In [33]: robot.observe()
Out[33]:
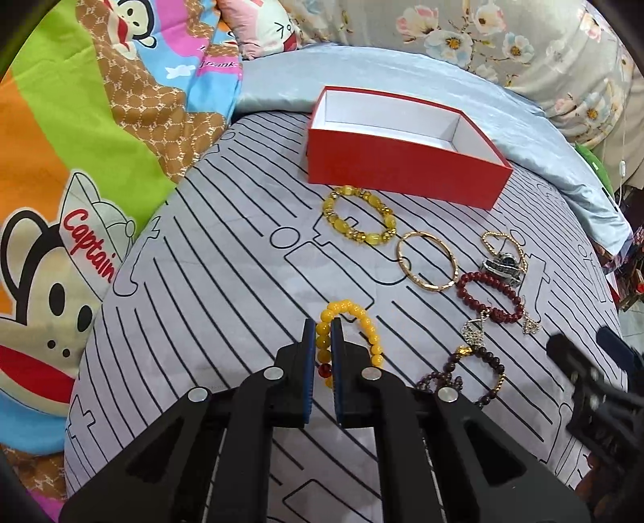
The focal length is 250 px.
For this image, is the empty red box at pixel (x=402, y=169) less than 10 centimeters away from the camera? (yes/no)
No
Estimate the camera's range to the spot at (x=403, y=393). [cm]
Around 6.1 centimeters.
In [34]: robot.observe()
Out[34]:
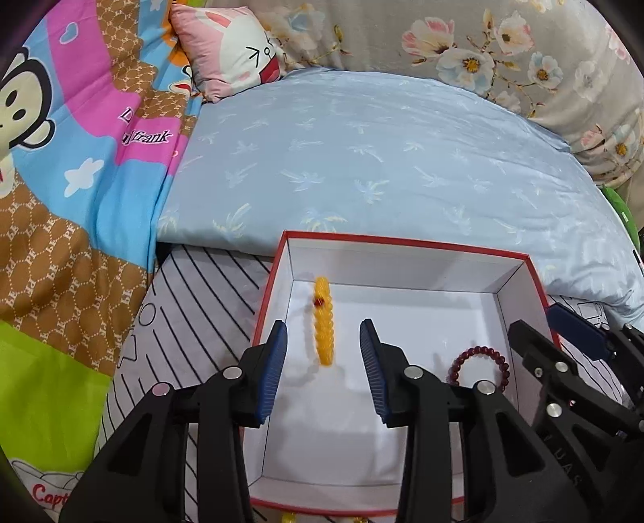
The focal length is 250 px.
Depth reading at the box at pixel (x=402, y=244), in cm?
It's roughly 18.4 centimeters from the lens.
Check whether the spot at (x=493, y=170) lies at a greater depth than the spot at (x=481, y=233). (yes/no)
Yes
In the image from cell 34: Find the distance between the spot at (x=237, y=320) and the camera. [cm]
Roughly 20.4 centimeters from the viewpoint.
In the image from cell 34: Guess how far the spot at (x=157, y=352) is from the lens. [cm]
Roughly 17.8 centimeters.
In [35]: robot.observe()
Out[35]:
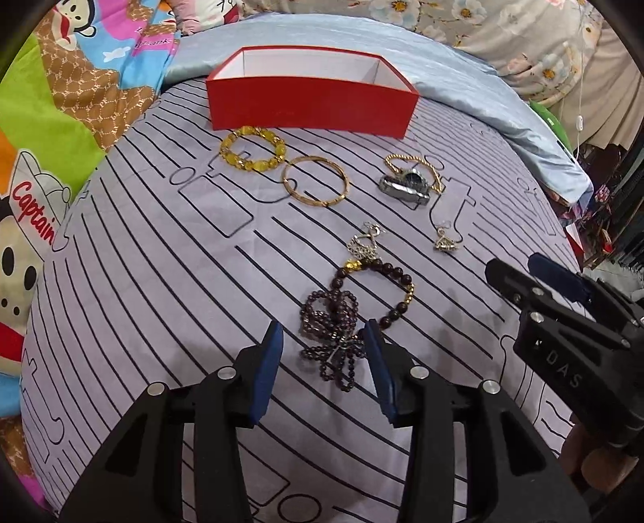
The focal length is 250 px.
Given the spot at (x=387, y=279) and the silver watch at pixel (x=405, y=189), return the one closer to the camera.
the spot at (x=387, y=279)
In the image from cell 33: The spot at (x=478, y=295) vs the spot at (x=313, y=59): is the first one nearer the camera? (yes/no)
Yes
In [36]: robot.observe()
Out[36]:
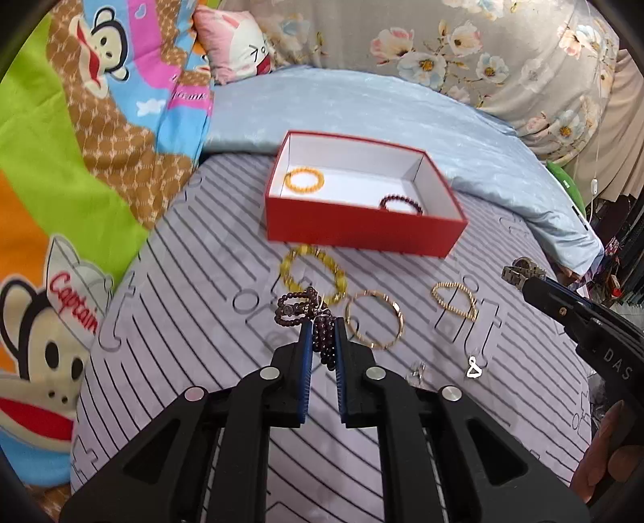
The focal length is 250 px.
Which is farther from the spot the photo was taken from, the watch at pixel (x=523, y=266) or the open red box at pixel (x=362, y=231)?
The open red box is the more distant one.
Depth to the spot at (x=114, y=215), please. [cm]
The camera is 23.3 centimeters from the spot at (x=114, y=215).
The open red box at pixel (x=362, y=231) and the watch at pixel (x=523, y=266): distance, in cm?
approx 16.8 centimeters
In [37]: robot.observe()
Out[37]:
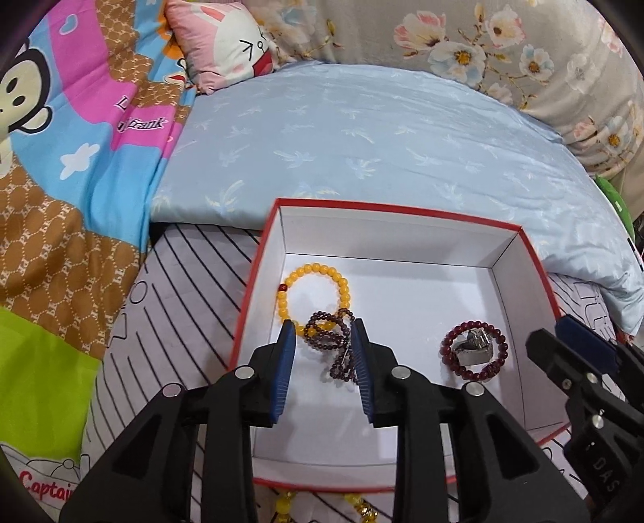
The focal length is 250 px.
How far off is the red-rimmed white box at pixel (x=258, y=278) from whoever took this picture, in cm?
Maybe 14.6 centimeters.
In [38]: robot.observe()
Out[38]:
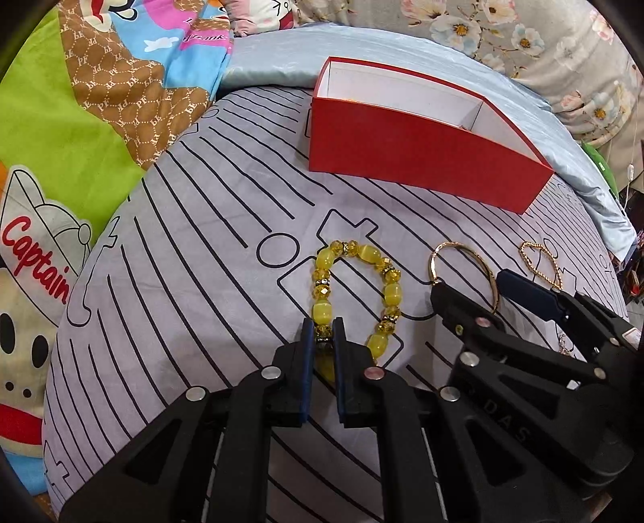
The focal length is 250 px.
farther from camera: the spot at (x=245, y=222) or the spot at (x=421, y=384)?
The farther one is the spot at (x=245, y=222).
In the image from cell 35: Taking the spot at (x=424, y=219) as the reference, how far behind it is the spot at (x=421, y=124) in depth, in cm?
9.2 centimeters behind.
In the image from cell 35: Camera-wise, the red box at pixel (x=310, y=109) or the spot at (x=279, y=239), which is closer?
Pretty sure it's the spot at (x=279, y=239).
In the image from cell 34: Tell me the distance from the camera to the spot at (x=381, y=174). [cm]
Somewhere near 28.5 centimeters.
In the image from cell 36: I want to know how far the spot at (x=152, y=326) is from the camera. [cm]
19.4 centimeters.
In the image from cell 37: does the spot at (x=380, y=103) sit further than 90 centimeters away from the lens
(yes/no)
No
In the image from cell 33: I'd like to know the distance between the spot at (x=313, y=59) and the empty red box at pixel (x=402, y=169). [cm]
roughly 64.4 centimeters
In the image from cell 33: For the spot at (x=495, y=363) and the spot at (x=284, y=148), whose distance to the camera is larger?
The spot at (x=284, y=148).
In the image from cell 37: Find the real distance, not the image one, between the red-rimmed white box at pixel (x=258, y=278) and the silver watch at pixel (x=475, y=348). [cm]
I'd say 16.0 centimeters.
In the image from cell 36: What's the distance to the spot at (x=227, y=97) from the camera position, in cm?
Close to 53.2 centimeters.
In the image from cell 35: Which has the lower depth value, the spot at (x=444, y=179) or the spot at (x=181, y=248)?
Pretty sure it's the spot at (x=181, y=248).
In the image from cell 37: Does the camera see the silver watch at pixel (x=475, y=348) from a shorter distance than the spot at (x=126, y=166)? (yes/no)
Yes
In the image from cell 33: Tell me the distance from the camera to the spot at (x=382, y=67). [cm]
57.1 centimeters from the camera.
